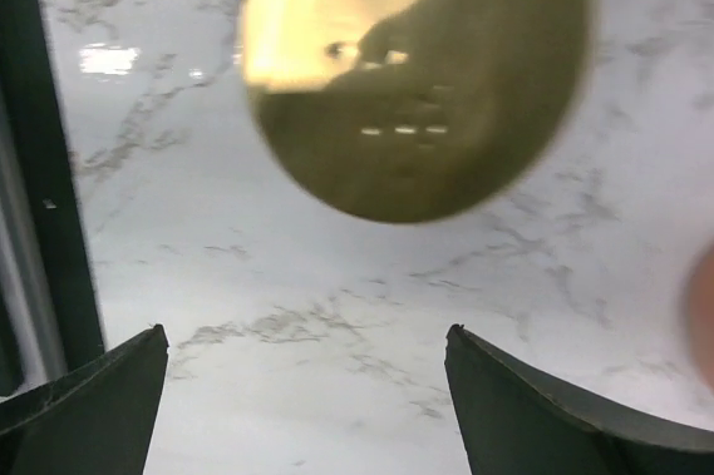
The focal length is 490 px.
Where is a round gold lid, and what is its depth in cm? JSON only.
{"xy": [407, 92], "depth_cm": 11.7}
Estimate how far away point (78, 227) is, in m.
0.24
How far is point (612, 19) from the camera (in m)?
0.16
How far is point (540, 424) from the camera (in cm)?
9.0
